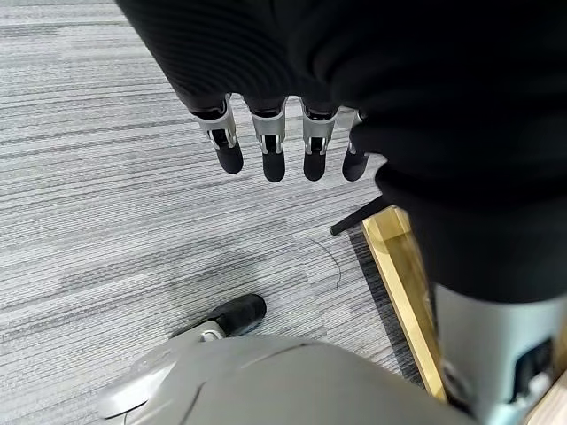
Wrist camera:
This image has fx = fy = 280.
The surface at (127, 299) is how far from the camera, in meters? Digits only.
0.522
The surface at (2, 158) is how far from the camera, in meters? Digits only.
0.517
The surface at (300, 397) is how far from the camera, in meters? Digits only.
0.095
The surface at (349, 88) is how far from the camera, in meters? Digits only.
0.061
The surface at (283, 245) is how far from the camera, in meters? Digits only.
0.628
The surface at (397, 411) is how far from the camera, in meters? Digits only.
0.078
